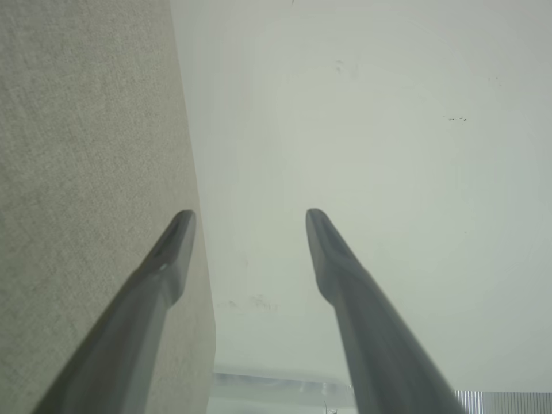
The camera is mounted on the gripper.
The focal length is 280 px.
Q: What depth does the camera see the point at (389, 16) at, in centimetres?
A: About 48.1 centimetres.
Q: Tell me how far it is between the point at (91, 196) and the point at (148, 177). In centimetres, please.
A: About 7.2 centimetres.
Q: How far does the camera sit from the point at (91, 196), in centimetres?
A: About 16.7 centimetres.
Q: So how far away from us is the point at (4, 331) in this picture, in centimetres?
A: About 12.1 centimetres.
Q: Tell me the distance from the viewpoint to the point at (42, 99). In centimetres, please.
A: About 12.8 centimetres.
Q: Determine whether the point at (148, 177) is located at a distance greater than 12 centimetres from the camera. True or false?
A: True.
